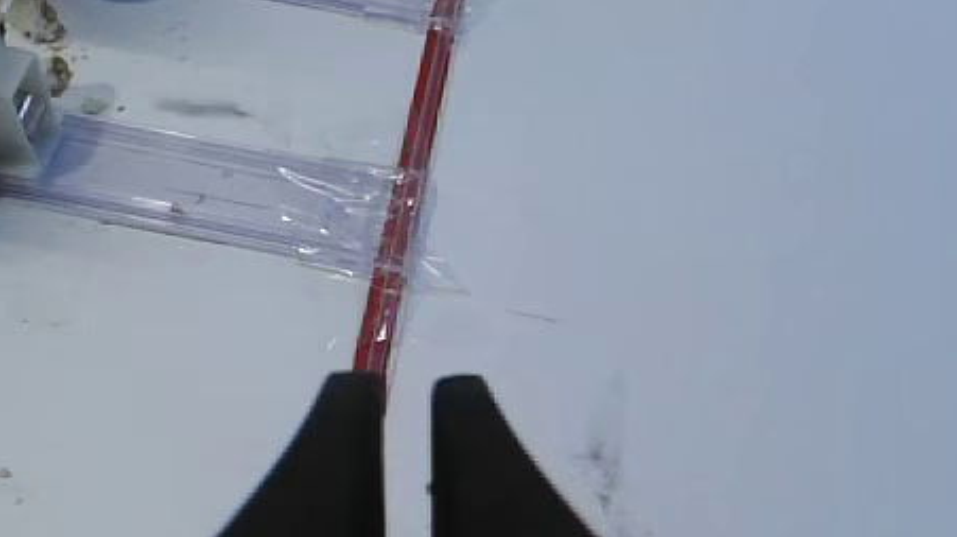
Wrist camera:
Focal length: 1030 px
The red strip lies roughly 25.1cm from the fingertips.
